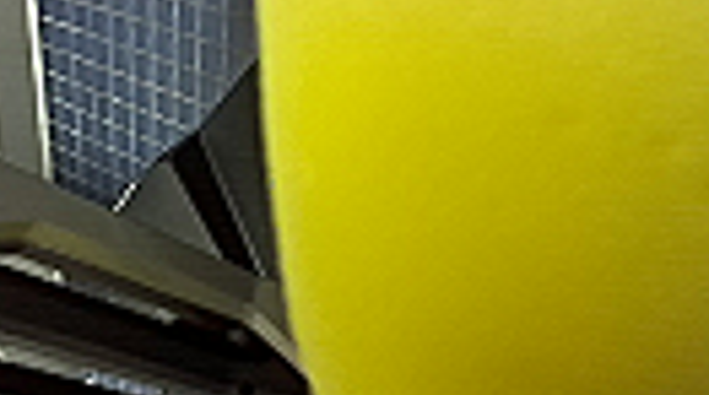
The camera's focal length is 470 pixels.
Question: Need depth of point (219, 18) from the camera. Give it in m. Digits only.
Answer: 0.761

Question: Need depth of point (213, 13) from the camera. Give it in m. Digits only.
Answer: 0.762

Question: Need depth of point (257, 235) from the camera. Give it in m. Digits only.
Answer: 0.515

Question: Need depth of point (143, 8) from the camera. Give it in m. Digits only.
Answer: 0.833

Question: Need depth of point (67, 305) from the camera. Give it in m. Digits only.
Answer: 0.238

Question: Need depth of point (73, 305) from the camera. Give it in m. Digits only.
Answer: 0.240

